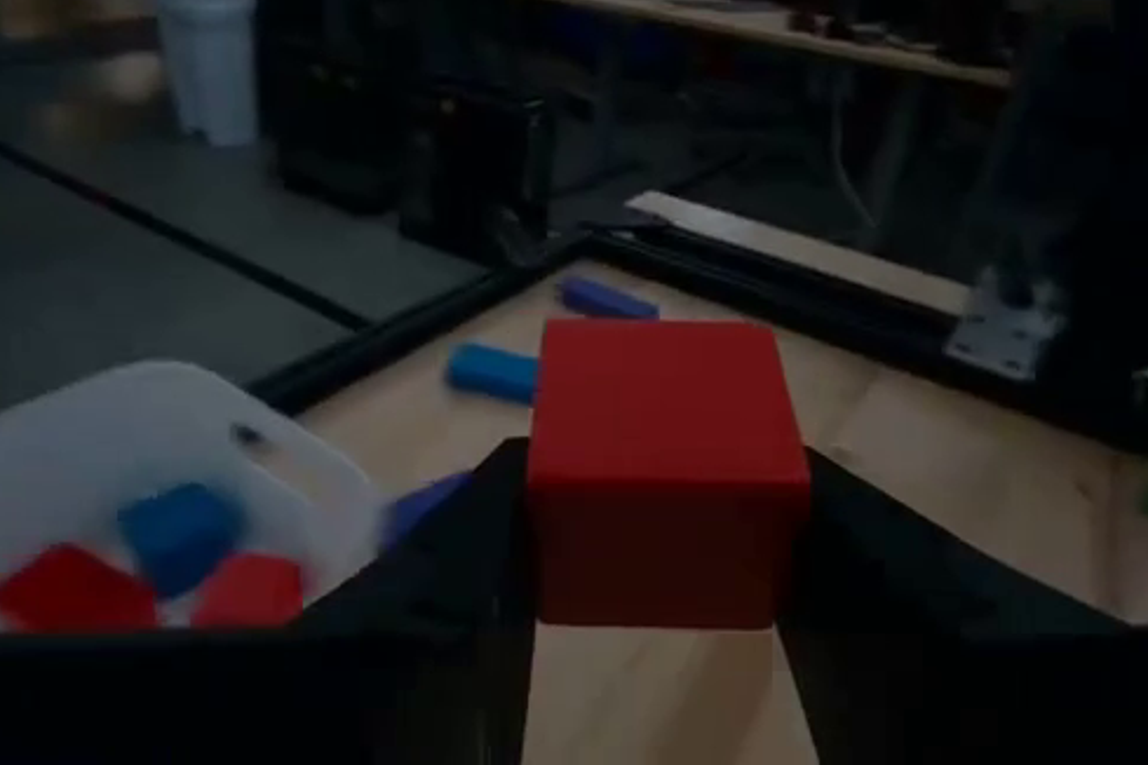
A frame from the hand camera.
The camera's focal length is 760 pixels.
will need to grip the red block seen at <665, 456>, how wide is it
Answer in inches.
1.2
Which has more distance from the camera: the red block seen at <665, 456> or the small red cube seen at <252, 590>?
small red cube
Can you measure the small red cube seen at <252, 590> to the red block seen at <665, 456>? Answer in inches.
9.4
